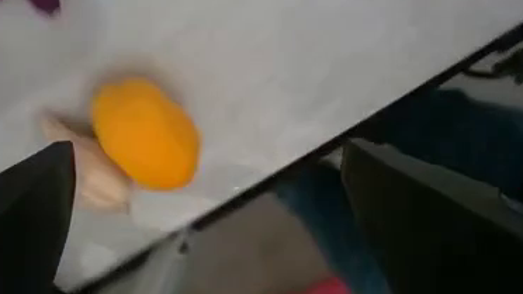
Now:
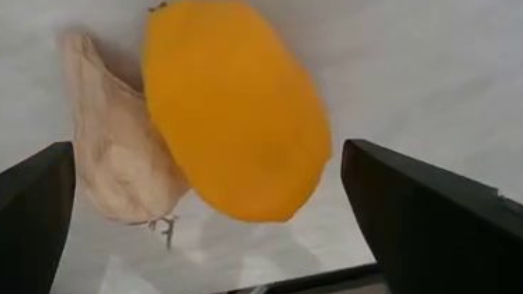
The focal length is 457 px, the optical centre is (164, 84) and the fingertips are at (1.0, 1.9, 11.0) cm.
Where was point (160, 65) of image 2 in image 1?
[103, 122]
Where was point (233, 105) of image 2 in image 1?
[148, 134]
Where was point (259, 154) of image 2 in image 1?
[163, 154]
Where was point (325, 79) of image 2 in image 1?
[193, 99]
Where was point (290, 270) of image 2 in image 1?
[202, 209]
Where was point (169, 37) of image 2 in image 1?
[105, 107]
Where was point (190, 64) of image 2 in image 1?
[122, 122]
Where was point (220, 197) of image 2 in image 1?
[149, 181]
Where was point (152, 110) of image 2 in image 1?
[103, 146]
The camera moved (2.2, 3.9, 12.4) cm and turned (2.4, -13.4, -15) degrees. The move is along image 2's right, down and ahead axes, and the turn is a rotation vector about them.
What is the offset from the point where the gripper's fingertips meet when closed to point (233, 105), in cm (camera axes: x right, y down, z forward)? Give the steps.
Same point in image 1: (148, 134)
Lens distortion: small
With the camera's turn undone = (148, 134) rotated by (-2.4, 13.4, 15) degrees = (240, 162)
Disparity in y = 162 − 105 = 57 px
Pixels from centre = 162 − 84 = 78 px
Depth = (focal length × move down − pixels from centre × move ahead) / disparity = (457 × 3.9 − 78 × 12.4) / 57 = (1782.3 − 967.2) / 57 = 815.1 / 57 = 14.3 cm
Right of the camera = (x − centre x) × depth / focal length = (233 − 164) × 14.3 / 457 = 2.2 cm
Down from the camera = (y − centre y) × depth / focal length = (105 − 84) × 14.3 / 457 = 0.7 cm
Offset = (right, down, depth) − fingertips = (2.2, 0.7, 14.3) − (1.0, 1.9, 11.0) = (1.2, -1.2, 3.3) cm
Between the fingers? no
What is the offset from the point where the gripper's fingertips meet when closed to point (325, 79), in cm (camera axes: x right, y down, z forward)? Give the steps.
Same point in image 1: (193, 99)
Lens distortion: small
With the camera's turn undone = (193, 99) rotated by (-2.4, 13.4, 15) degrees = (295, 141)
Disparity in y = 141 − 79 = 62 px
Pixels from centre = 141 − 84 = 57 px
Depth = (focal length × move down − pixels from centre × move ahead) / disparity = (457 × 3.9 − 57 × 12.4) / 62 = (1782.3 − 706.8) / 62 = 1075.5 / 62 = 17.3 cm
Right of the camera = (x − centre x) × depth / focal length = (325 − 164) × 17.3 / 457 = 6.1 cm
Down from the camera = (y − centre y) × depth / focal length = (79 − 84) × 17.3 / 457 = -0.2 cm
Offset = (right, down, depth) − fingertips = (6.1, -0.2, 17.3) − (1.0, 1.9, 11.0) = (5.1, -2.1, 6.3) cm
Between the fingers? no
